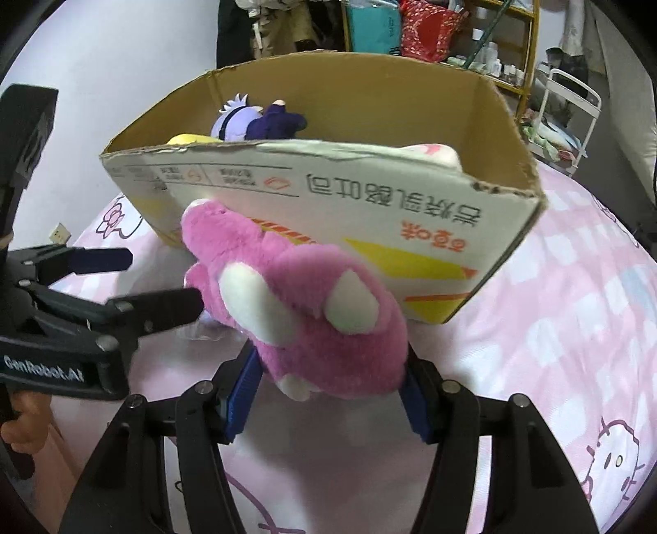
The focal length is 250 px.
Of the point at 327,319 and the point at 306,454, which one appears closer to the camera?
the point at 327,319

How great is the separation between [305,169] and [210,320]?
0.447 feet

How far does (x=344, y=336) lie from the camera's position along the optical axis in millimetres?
80

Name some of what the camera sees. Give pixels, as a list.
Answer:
- white wall (102, 82)
- white rack (575, 99)

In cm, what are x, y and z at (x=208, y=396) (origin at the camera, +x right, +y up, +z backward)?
(-3.9, -4.1, -7.0)

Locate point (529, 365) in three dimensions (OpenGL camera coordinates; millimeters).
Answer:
(140, -64, -124)

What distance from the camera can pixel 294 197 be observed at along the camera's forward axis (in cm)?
8.8

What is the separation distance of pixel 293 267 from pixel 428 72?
6.67 inches

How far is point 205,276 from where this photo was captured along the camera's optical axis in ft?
0.37

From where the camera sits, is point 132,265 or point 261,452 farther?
point 132,265

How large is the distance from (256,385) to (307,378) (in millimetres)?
22

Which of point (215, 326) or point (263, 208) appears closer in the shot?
point (263, 208)

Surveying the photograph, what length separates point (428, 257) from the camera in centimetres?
9.3

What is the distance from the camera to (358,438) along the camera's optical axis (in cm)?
12.0

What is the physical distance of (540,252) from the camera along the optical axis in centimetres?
16.3

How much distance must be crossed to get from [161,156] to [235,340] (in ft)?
0.39

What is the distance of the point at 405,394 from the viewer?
0.09 meters

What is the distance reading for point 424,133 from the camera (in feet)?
0.57
